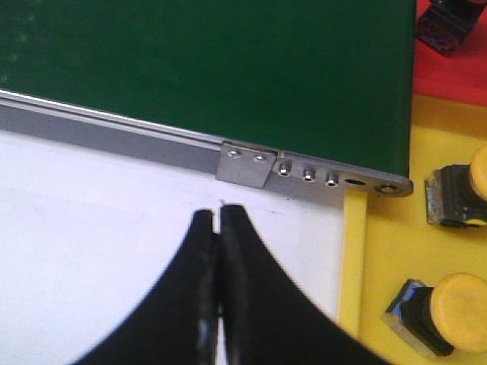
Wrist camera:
For the tool tip to get to the yellow button at pixel x=468, y=309, move it 4.9 inches right, 4.4 inches down and 4.1 inches forward.
The up/down move of the end effector in its own frame that lines it up with the yellow tray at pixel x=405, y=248 is 5.3 inches down.
The TCP must translate sideways to align with the yellow tray, by 4.9 inches right.
Looking through the camera, the yellow tray is about 13.3 inches away.
